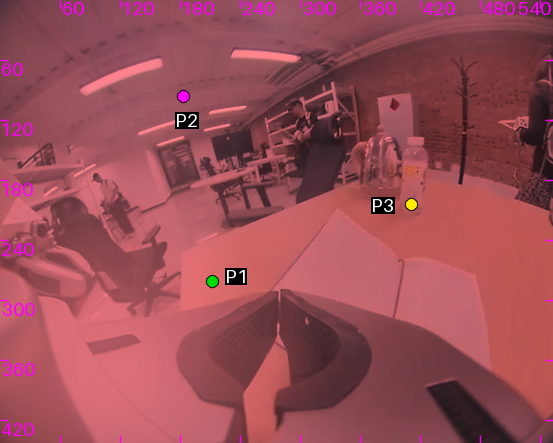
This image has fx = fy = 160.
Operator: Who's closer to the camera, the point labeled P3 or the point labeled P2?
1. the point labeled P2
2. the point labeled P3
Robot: 2. the point labeled P3
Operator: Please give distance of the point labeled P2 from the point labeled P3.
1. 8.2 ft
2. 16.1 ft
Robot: 2. 16.1 ft
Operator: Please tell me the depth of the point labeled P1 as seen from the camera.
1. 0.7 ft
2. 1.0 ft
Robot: 2. 1.0 ft
